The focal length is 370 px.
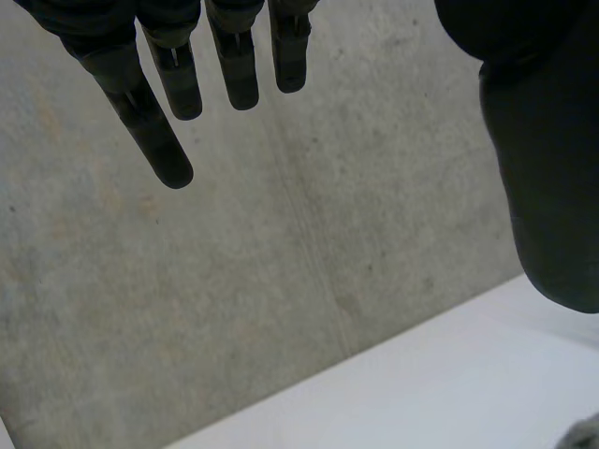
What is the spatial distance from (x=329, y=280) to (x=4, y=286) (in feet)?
1.787

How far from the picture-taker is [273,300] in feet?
2.251

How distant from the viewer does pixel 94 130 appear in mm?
605

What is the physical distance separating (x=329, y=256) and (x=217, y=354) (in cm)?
27.5

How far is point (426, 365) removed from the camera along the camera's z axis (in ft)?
2.036

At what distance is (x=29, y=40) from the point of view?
57.9 cm

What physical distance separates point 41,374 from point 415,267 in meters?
0.697

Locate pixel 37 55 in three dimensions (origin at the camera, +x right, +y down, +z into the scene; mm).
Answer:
(-420, -276, 583)

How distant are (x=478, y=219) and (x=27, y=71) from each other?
0.882 meters

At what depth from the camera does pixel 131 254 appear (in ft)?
2.046

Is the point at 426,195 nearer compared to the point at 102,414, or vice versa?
the point at 102,414

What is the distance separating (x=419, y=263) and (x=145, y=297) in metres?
0.533

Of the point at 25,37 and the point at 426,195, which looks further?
the point at 426,195

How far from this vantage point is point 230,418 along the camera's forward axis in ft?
2.142

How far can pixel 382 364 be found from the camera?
0.664m

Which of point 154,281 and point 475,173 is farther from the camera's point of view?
point 475,173

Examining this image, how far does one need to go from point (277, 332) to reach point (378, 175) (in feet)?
1.198

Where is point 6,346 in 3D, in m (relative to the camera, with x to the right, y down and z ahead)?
(-0.468, 0.190, 0.579)

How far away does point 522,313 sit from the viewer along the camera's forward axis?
66.8 centimetres

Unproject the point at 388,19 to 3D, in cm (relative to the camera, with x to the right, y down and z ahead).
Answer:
(17.9, -42.3, 74.0)

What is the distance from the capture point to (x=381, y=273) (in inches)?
29.15
